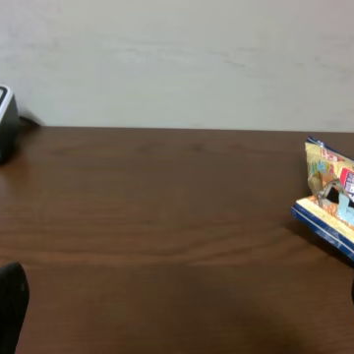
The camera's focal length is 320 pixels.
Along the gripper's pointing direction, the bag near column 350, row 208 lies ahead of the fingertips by 20 cm.
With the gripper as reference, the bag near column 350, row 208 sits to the right.
